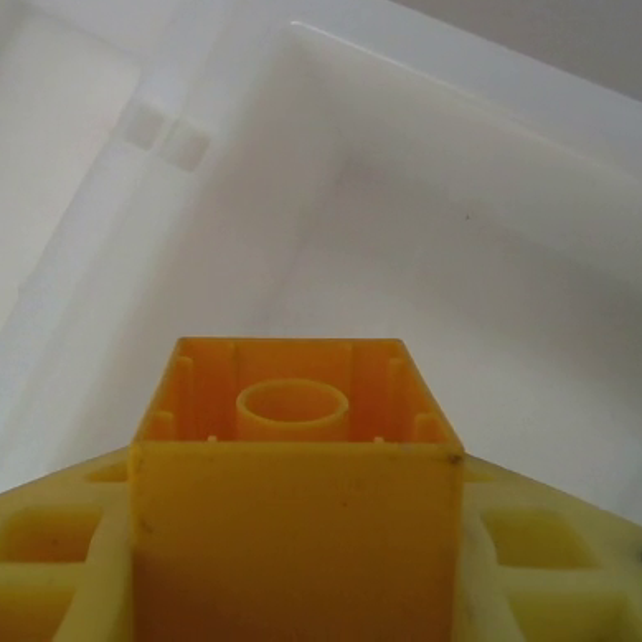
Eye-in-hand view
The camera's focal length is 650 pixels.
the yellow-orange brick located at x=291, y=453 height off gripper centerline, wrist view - 3 centimeters up
